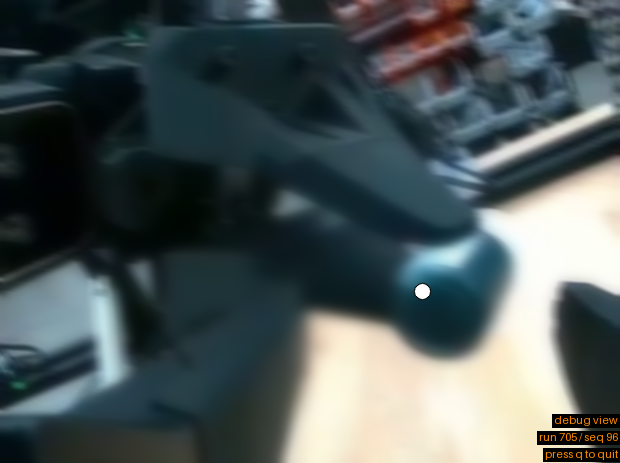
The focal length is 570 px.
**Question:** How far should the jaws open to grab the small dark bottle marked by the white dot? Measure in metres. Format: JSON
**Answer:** {"value_m": 0.019}

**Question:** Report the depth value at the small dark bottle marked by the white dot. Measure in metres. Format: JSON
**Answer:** {"value_m": 0.103}

